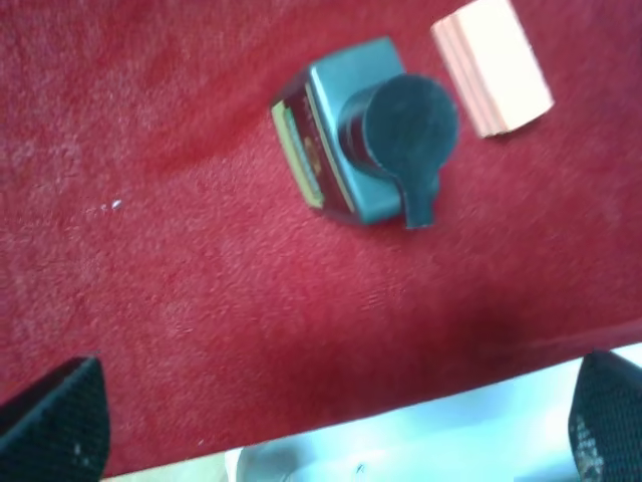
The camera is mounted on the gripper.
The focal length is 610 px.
How far off is the bottle at pixel column 366, row 136 from the hand's fingertips?
Answer:
About 3.4 inches straight-line.
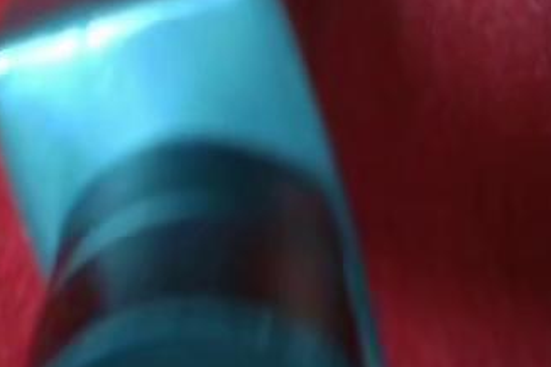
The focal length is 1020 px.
How far off is the bottle at pixel column 156, row 85 from the hand's fingertips?
Answer:
About 1.5 inches straight-line.
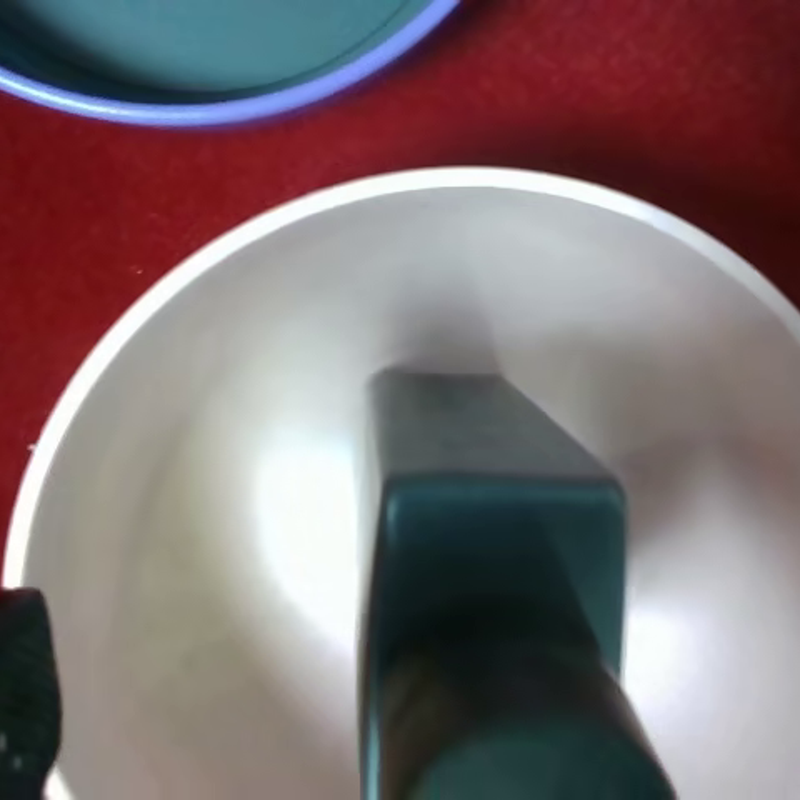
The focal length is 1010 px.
How far off is the bottle at pixel column 490, row 569 from the hand's fingertips?
Answer:
About 0.6 inches straight-line.
